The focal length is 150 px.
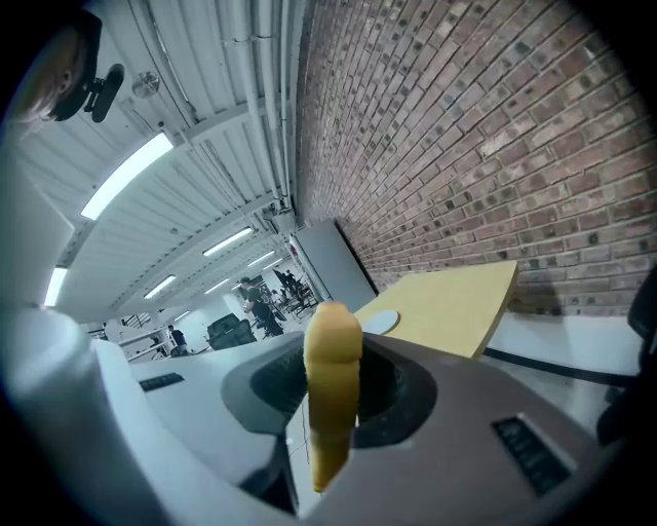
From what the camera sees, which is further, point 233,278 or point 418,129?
point 233,278

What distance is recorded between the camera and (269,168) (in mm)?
1919

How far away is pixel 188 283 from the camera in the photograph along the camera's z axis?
13.296ft

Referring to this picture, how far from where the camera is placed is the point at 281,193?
2877mm

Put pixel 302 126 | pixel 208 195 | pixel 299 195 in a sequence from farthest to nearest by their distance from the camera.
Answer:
pixel 299 195 > pixel 208 195 > pixel 302 126

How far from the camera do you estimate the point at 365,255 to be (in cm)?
175.3

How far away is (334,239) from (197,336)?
5.794 m

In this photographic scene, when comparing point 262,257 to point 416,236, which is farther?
point 262,257

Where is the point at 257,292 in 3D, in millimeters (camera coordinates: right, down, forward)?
(-1507, 702, 3060)

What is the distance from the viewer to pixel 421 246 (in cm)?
92.9

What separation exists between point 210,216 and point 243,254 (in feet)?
6.849

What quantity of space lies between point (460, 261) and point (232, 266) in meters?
5.375

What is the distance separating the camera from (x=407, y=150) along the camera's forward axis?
64.6 cm

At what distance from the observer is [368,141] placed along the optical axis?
818 millimetres

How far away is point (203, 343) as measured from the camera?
4.067 metres

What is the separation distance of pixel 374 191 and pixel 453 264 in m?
0.717

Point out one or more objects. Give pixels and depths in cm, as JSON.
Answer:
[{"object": "bread", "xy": [334, 353], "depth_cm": 6.8}]

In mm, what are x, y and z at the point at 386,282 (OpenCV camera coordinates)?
(634, 254, 1637)
